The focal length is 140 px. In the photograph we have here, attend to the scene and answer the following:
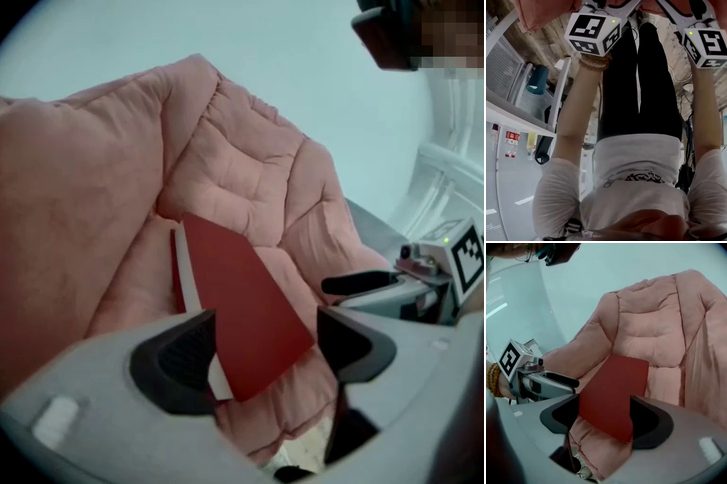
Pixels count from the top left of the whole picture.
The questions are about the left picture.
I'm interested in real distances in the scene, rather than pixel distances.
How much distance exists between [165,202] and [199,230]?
11.5cm

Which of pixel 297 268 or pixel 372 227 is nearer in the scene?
pixel 297 268

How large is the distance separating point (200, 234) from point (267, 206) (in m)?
0.250

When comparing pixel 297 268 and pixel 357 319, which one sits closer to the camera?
pixel 357 319

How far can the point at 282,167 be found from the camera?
435mm

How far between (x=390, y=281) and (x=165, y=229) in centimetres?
35.0

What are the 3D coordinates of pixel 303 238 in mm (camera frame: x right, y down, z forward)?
(163, -9, 351)

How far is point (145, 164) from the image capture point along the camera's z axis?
17.1 cm

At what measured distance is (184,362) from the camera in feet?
0.222

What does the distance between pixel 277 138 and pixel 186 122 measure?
28.2 cm

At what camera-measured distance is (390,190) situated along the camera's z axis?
0.921 m

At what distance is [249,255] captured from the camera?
0.909 ft

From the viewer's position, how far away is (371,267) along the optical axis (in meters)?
0.212

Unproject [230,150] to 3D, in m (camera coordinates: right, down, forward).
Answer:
(-0.040, -0.264, 0.368)

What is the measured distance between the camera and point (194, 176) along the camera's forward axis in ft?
1.018

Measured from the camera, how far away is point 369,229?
15.32 inches

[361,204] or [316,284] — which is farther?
[361,204]
